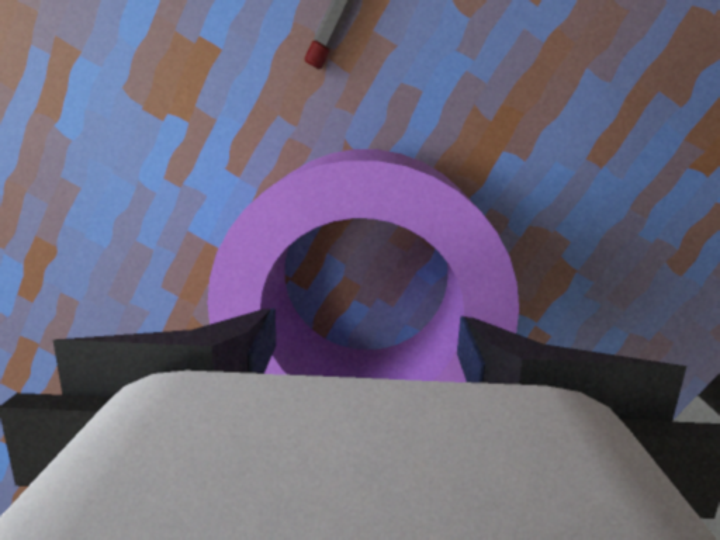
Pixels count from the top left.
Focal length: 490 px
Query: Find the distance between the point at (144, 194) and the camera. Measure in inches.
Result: 8.7 inches
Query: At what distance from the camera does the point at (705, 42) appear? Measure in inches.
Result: 7.6 inches
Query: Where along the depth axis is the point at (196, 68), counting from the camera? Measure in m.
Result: 0.204 metres
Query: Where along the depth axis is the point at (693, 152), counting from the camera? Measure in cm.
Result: 20.5 centimetres
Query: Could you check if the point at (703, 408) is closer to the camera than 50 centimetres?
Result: No
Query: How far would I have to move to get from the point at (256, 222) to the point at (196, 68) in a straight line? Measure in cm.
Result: 8.0 centimetres
